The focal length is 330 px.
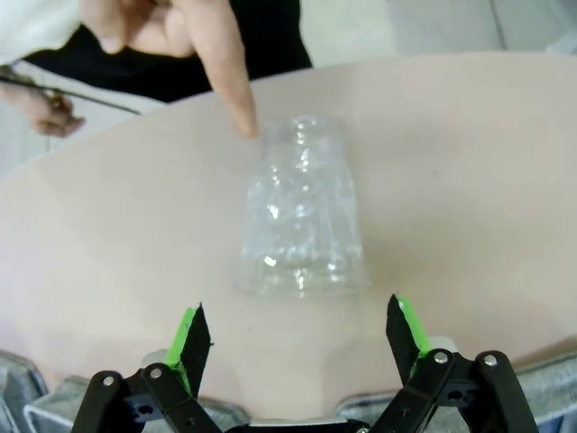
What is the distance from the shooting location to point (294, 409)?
27.2cm

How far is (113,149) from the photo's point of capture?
11.70 inches

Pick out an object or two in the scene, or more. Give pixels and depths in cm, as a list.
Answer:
- container (301, 222): 25.6 cm

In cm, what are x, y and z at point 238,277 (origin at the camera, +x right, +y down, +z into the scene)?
(-3.9, 4.3, 27.5)

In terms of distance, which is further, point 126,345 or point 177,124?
point 126,345

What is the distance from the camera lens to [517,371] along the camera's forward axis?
0.218 meters

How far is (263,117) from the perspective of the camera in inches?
10.24

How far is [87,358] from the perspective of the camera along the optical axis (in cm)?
33.1

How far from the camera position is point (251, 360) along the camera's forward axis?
0.278m

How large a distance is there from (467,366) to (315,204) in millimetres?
178

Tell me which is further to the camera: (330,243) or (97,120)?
(97,120)

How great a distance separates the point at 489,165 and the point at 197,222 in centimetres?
24.8

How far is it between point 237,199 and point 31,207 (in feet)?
0.975

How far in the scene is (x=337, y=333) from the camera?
0.258 m

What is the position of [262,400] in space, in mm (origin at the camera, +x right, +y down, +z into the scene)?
(-20, 163, 278)

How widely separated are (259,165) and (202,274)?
10.7 cm

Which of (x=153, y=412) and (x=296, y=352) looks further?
(x=296, y=352)

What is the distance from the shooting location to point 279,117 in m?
0.257
